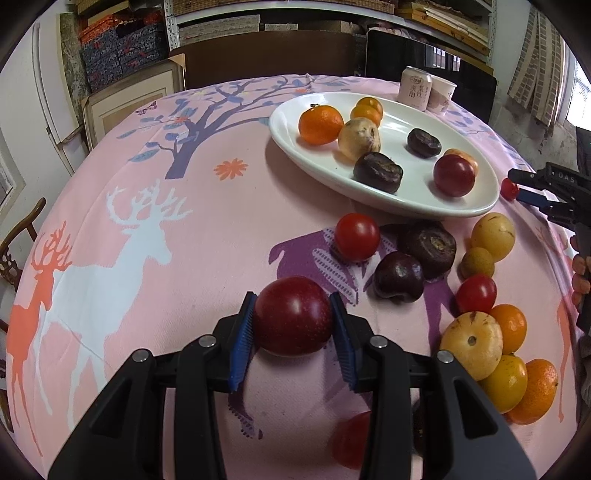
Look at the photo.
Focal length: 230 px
If the camera had to face the white plate located at <415, 190> squarely, which way would it rotate, left or right?
Answer:
Right.
Drag the white plate located at <415, 190> horizontally toward the nearest side edge of the frame. Which of its sides is at the back, left or right?
Answer:
Left.
